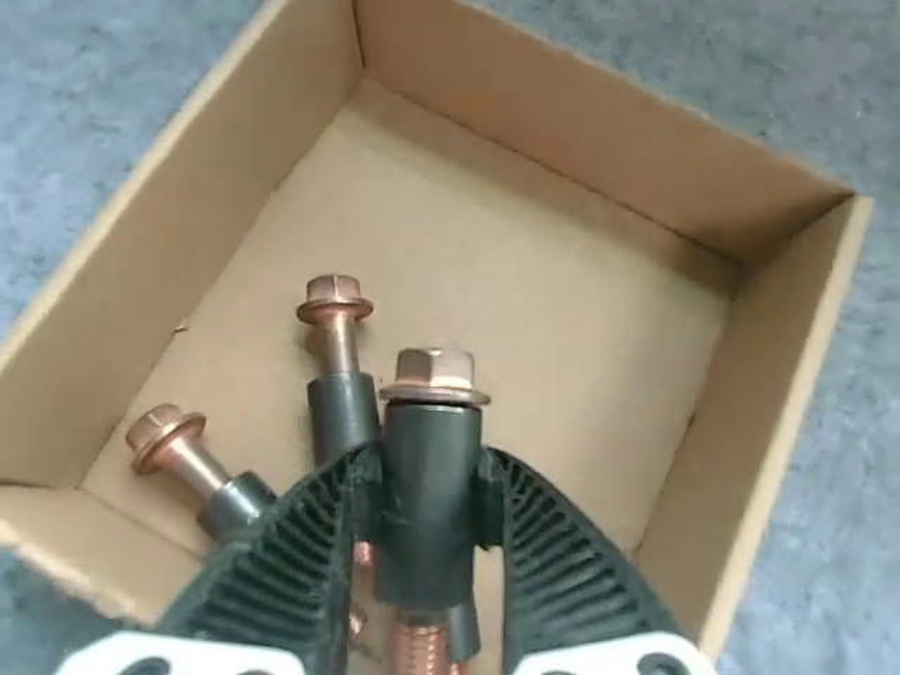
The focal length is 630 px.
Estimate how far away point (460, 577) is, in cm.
11.7
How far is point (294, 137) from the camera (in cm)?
18.9
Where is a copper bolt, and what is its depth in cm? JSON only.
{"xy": [163, 436], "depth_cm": 15.9}
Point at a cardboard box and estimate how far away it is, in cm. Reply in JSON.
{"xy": [639, 270], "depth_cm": 20.0}
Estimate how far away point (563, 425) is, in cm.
18.5
